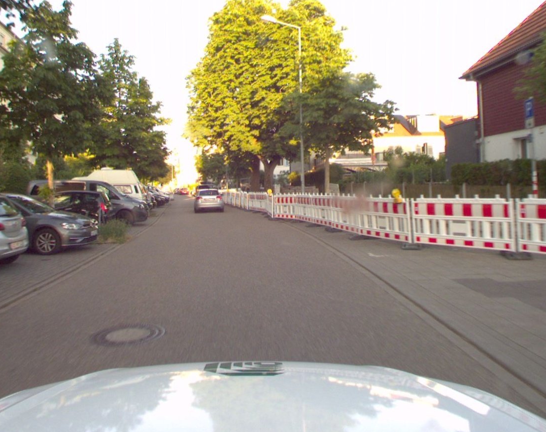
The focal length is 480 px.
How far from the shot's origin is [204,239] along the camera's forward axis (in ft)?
42.0

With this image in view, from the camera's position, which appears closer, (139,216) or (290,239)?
(290,239)

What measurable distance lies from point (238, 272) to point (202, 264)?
3.38ft

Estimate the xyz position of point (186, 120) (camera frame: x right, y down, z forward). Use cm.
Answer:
(-667, -721, 3591)

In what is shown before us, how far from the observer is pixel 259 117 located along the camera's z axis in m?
34.1

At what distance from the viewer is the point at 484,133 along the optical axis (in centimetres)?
2172

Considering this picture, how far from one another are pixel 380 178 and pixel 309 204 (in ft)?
40.0

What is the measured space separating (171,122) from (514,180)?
725 inches

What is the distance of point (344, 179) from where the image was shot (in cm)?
3417

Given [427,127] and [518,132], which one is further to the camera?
[427,127]

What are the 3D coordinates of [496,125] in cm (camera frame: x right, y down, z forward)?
(938, -382, 2094)

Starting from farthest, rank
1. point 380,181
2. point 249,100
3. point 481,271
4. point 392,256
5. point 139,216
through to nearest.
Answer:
point 249,100 > point 380,181 > point 139,216 > point 392,256 > point 481,271

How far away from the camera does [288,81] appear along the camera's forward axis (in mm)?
30613

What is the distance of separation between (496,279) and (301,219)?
39.7 feet

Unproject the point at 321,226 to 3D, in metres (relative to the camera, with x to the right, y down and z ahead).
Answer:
(1.55, 0.32, 16.05)

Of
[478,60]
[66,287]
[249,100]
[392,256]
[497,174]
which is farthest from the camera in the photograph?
[249,100]

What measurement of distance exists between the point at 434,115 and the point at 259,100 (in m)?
25.4

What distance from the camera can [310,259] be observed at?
373 inches

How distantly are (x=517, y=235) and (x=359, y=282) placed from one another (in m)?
6.33

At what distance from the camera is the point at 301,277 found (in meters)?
7.71

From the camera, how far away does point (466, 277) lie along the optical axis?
295 inches

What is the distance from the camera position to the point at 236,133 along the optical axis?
1386 inches

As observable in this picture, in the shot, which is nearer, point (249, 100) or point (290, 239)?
point (290, 239)
